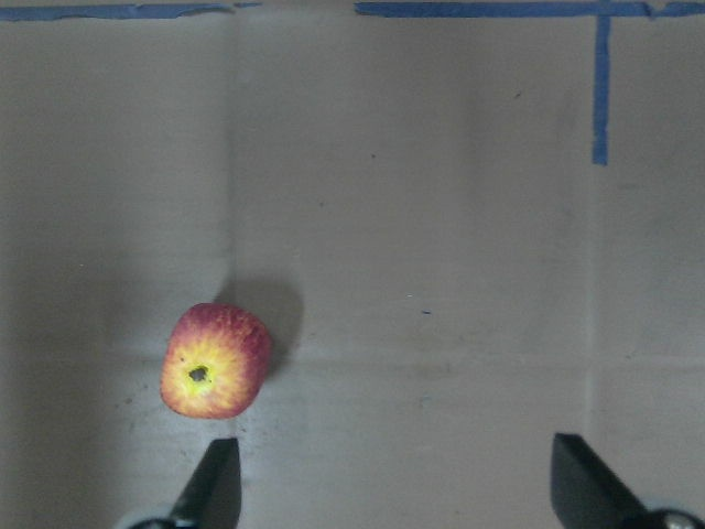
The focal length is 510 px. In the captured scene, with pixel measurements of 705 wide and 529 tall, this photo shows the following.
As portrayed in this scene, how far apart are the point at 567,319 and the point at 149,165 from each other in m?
0.303

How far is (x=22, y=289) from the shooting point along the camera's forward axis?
0.358 metres

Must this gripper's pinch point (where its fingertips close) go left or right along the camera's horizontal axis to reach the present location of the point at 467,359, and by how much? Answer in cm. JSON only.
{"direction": "right", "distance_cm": 6.5}

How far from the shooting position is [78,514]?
0.364 metres

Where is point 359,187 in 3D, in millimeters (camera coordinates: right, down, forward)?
(4, -53, 346)

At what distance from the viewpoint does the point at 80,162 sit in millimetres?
352

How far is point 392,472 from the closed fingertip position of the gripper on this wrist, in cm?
21.3

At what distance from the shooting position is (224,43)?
34.4 centimetres

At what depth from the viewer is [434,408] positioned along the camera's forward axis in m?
0.352

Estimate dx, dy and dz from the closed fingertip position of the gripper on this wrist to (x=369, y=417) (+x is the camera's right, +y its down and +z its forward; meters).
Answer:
(-0.001, 0.047, 0.193)

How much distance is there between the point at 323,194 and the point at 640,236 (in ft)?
0.704

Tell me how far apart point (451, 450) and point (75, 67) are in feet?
1.207

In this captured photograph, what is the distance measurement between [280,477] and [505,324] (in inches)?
7.43

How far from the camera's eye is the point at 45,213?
35.5cm

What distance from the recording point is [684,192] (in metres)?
0.339

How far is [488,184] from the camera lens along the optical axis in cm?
34.3

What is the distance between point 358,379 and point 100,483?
199 mm

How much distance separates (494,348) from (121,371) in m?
0.259

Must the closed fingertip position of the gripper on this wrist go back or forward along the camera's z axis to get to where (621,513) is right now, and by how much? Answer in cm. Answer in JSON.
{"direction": "back", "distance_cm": 5.1}

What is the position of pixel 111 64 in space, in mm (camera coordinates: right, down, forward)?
(-165, -137, 347)

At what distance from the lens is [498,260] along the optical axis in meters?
0.346

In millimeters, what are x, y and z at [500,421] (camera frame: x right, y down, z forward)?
(101, 107, 351)
